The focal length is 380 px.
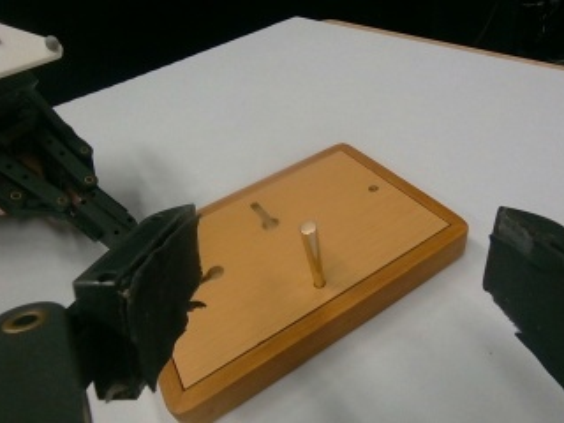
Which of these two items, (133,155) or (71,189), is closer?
(71,189)

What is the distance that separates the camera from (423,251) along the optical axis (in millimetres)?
195

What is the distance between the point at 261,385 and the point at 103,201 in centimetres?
15.6

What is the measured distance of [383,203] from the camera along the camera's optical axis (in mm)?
227

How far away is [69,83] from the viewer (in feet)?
2.35

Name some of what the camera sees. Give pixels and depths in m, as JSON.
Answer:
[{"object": "short brass peg", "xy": [311, 254], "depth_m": 0.176}, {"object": "board", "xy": [284, 265], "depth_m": 0.204}]

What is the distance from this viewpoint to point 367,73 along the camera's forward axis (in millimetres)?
420

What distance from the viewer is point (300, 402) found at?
0.17 metres

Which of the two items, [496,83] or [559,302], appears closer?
[559,302]

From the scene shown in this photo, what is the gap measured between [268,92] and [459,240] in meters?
0.29

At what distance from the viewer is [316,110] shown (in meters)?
0.38

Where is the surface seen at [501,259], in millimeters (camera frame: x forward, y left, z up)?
(86, -51, -11)

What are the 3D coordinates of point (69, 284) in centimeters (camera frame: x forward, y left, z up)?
(25.5, 13.7, -4.7)

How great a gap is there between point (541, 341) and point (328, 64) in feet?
1.42

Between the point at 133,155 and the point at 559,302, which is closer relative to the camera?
the point at 559,302

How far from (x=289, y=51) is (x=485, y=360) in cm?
45.1

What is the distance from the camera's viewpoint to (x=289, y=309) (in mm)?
183

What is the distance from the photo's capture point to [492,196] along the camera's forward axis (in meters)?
0.24
